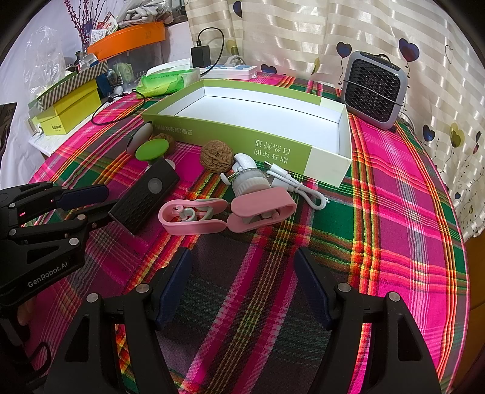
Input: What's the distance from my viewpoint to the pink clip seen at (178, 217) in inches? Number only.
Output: 5.4
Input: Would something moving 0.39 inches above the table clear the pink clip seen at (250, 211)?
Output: No.
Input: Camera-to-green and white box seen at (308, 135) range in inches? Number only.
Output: 8.4
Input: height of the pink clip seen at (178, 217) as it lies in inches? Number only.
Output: 0.7
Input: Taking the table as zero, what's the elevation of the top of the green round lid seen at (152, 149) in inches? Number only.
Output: 1.2
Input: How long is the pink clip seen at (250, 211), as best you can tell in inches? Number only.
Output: 1.9
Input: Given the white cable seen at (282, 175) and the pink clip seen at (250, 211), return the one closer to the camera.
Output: pink clip
